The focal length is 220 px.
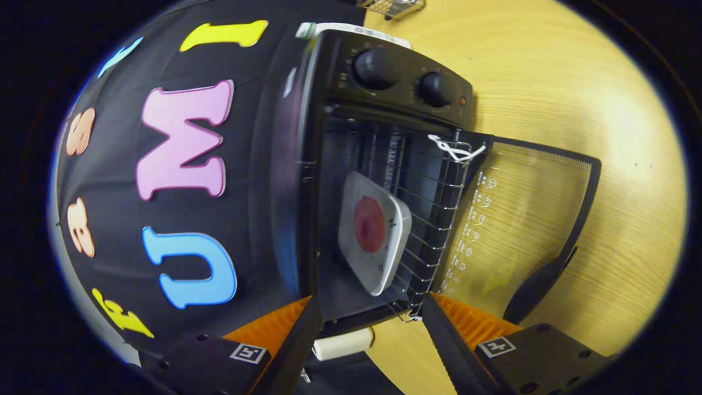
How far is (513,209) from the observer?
0.184m

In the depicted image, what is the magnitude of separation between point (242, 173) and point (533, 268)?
677mm

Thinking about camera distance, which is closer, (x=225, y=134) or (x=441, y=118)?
(x=441, y=118)

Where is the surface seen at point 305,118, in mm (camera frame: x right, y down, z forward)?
(-32, -63, 141)

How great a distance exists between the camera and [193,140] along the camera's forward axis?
48.9 centimetres

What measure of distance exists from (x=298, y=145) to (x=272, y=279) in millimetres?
691

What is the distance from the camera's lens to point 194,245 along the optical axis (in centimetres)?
54.6

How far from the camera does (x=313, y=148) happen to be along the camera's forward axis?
0.499 ft

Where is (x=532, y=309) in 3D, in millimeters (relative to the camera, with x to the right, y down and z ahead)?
(168, 120, 125)

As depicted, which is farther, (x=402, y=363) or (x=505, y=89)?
(x=402, y=363)

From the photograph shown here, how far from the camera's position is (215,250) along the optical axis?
0.581m

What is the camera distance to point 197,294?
1.837ft

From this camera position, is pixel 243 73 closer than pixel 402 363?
No

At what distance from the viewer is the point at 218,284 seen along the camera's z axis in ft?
1.954

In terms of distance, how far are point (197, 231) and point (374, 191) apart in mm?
589

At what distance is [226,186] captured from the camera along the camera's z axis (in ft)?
1.857

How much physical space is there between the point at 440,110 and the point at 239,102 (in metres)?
0.577
